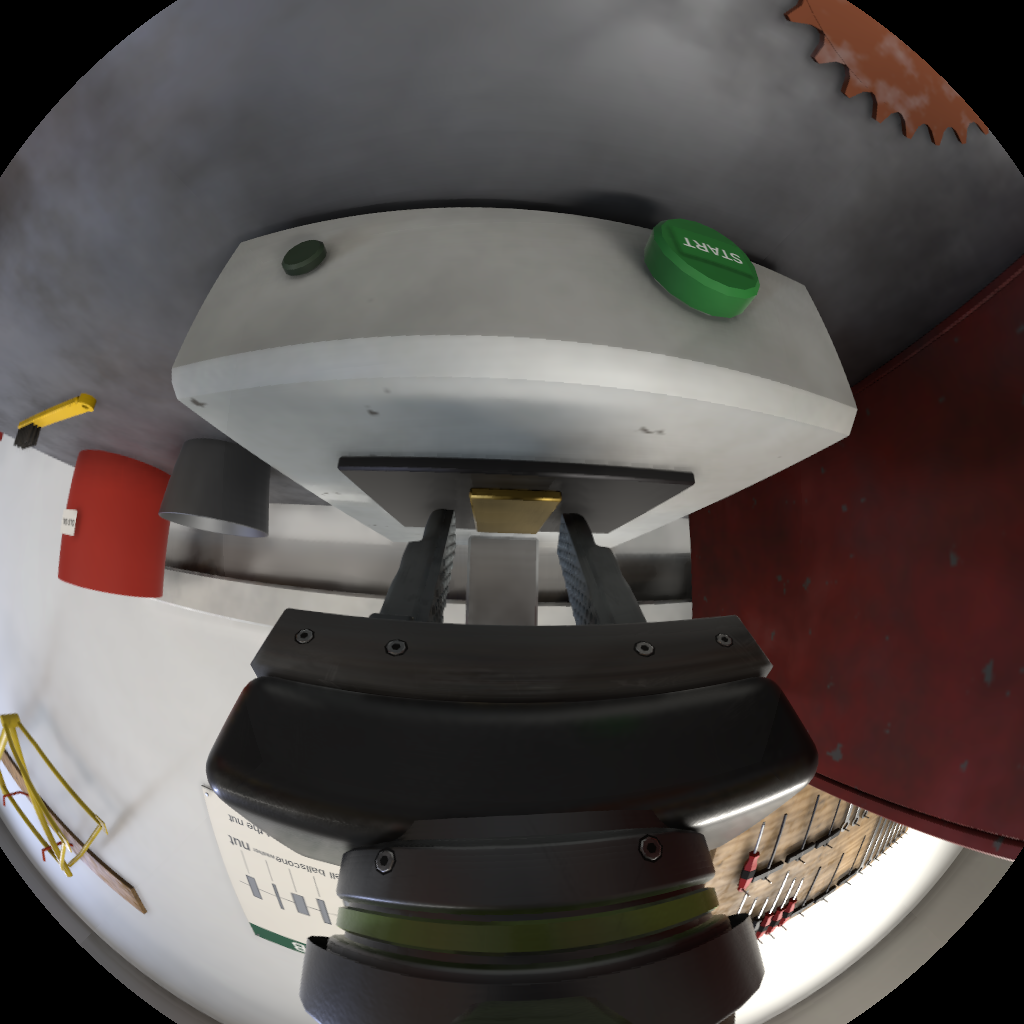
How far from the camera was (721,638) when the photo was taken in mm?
71

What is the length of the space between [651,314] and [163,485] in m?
0.538

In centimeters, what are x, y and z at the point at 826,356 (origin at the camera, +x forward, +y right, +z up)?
(7.4, 9.3, 4.6)

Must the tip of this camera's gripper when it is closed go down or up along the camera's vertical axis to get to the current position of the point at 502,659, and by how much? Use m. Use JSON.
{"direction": "down", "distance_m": 0.020}

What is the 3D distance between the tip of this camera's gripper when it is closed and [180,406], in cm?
25.7

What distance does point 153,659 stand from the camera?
1.309 feet

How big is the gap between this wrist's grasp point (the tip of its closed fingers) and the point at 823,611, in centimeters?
20.7

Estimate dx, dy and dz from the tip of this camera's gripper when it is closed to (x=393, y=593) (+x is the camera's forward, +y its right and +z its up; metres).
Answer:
(-0.062, -0.032, -0.015)

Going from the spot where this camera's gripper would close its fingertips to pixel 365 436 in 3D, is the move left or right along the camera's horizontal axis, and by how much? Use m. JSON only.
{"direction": "left", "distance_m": 0.039}

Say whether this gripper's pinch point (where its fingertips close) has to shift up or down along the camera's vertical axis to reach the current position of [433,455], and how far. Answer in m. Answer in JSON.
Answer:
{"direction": "up", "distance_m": 0.026}

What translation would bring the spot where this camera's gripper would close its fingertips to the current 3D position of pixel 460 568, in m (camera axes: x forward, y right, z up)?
(0.315, -0.066, -0.066)

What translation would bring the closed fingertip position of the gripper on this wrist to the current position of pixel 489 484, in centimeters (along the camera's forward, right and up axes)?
(-4.1, -0.5, 1.8)

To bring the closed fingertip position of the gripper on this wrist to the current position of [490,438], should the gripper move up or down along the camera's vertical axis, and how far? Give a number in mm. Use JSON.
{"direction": "up", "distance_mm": 28}

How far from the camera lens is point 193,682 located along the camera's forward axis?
0.402 meters

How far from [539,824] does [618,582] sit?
3.42 inches

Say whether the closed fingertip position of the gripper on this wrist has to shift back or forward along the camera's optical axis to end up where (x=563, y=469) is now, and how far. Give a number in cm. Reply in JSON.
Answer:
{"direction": "back", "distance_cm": 5.1}

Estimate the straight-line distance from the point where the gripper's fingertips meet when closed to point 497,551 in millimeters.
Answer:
95

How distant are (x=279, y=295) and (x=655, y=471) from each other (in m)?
0.121

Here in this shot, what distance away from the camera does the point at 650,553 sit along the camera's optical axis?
0.498 m

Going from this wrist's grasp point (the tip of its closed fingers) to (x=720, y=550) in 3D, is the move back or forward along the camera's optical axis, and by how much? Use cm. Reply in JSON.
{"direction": "forward", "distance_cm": 13.8}
